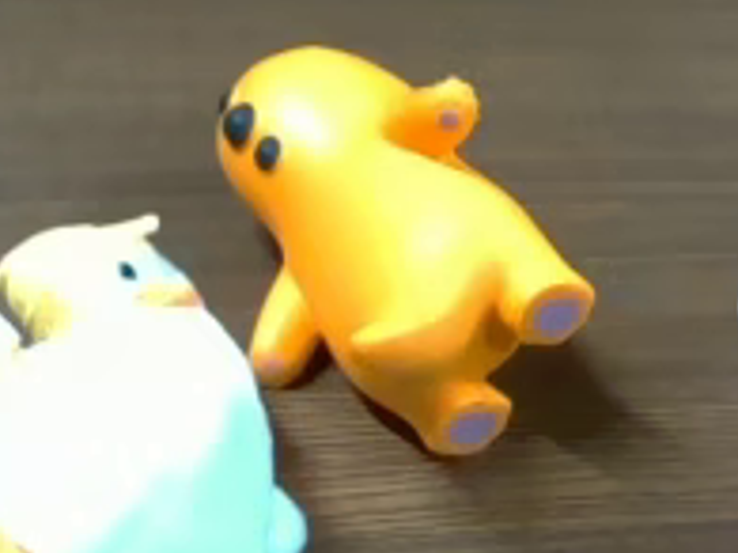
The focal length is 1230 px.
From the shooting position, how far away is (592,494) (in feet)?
1.081

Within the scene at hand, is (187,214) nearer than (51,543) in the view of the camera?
No

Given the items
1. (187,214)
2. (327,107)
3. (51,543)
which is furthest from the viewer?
(187,214)

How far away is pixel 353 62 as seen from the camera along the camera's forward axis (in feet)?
1.200

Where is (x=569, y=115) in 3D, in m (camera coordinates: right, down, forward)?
(0.079, -0.063, 0.475)

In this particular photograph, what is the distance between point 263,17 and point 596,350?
0.742 feet

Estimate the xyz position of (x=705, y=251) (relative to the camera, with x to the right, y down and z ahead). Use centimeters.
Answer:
(11.5, -0.9, 41.5)

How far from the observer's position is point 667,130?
0.474 meters

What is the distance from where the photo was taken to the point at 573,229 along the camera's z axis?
42.0 centimetres

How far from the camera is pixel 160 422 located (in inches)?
9.56

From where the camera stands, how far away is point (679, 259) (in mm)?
412

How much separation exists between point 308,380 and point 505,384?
0.057m

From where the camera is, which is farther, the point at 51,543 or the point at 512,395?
the point at 512,395

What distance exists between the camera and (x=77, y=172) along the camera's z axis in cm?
42.1

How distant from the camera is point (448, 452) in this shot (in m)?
0.326

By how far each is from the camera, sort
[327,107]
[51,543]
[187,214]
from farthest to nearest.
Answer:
[187,214] → [327,107] → [51,543]

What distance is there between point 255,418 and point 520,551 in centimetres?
8.7

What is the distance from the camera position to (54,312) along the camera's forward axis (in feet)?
0.990

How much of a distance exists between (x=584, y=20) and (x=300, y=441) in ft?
0.926

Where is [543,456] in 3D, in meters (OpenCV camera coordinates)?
(0.048, 0.048, 0.339)

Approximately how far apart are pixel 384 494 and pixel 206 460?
0.088 metres

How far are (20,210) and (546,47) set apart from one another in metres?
0.233
